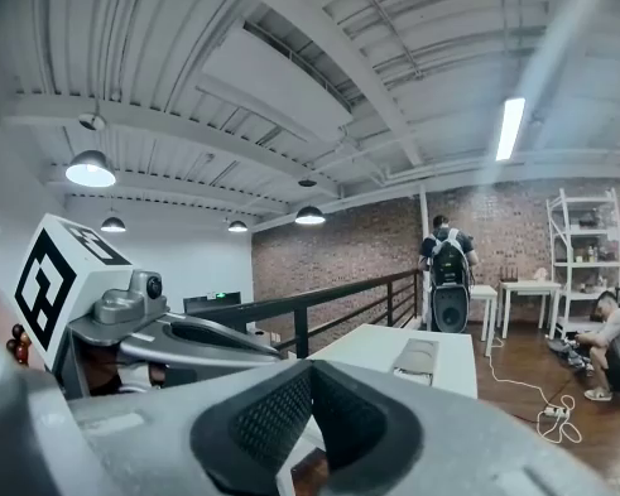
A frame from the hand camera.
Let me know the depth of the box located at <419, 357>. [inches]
17.9 inches
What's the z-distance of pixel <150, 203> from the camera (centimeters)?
393.9 centimeters
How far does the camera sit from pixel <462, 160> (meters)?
2.184 meters
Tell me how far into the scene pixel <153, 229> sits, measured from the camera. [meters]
3.951 meters
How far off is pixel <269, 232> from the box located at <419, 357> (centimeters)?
549.4 centimeters
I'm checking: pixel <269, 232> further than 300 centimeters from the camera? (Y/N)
Y
